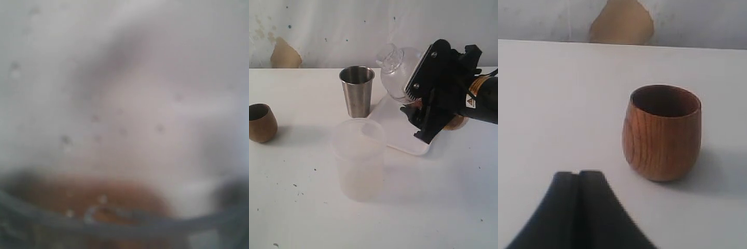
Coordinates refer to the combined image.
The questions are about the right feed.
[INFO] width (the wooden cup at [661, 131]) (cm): 7.2
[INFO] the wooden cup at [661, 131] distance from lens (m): 0.381
